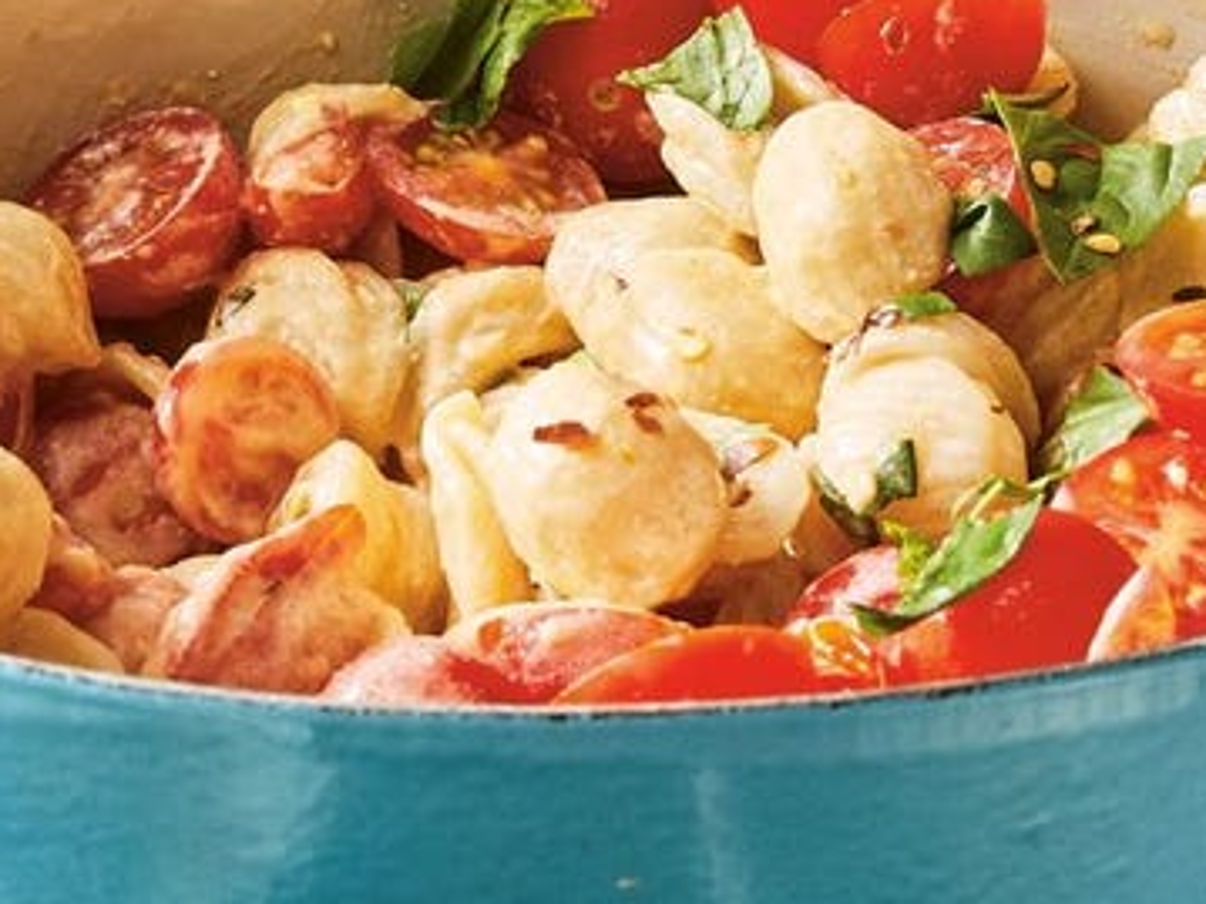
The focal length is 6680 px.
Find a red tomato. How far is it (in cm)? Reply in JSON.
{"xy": [996, 609], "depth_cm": 67.6}
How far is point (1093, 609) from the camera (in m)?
0.68
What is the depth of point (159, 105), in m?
0.82
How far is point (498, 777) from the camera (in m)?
0.61
